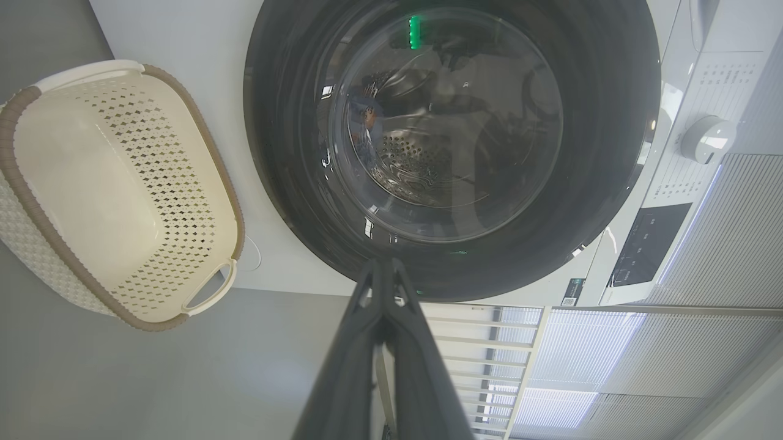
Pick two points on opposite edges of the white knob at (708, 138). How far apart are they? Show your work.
Actual span ≈ 5.2 cm
Edges: (698, 162), (718, 117)
Span in the image = √((718 − 698)² + (162 − 117)²) = 49 px
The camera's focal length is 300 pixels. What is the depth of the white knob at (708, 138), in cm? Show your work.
Depth = focal length × actual span / span in the image = 300 × 5.2 / 49 = 31.8 cm
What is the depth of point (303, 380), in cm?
95.5
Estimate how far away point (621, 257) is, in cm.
42.7
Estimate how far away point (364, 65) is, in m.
0.355
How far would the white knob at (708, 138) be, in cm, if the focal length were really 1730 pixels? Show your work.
Depth = focal length × actual span / span in the image = 1730 × 5.2 / 49 = 183.6 cm
